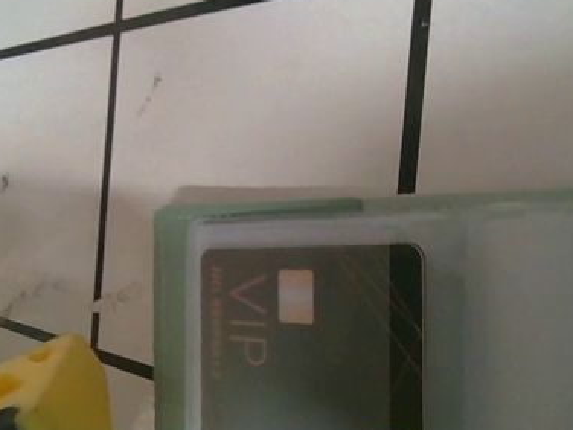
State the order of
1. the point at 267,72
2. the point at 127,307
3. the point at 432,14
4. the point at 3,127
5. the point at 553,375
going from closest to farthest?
1. the point at 553,375
2. the point at 432,14
3. the point at 267,72
4. the point at 127,307
5. the point at 3,127

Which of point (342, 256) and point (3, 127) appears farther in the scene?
point (3, 127)

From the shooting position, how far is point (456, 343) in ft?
0.365

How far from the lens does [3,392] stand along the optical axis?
0.114 m

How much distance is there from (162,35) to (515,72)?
3.94 inches

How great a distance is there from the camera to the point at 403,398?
0.383ft

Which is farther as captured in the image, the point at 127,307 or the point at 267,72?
the point at 127,307

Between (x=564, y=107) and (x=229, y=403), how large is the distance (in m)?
0.097

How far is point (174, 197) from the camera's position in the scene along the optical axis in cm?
16.4

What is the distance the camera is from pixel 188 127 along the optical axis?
0.163 metres

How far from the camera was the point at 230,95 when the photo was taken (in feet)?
0.505

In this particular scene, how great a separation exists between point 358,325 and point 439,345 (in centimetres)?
1.8

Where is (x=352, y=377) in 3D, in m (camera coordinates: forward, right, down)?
(0.124, 0.014, 0.034)

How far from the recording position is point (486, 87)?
0.115m

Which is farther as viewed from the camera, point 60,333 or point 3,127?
point 3,127

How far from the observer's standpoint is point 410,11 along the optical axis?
12.5 centimetres

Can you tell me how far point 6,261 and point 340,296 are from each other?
14.5 cm

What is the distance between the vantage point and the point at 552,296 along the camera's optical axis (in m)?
0.101

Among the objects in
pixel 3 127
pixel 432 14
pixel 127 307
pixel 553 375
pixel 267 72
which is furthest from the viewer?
pixel 3 127

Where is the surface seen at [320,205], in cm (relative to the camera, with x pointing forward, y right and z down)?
(13.5, 0.8, -0.2)

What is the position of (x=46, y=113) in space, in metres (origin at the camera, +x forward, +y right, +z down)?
(0.206, -0.083, -0.035)

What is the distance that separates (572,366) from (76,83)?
16.5 centimetres

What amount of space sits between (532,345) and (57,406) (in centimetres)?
8.7
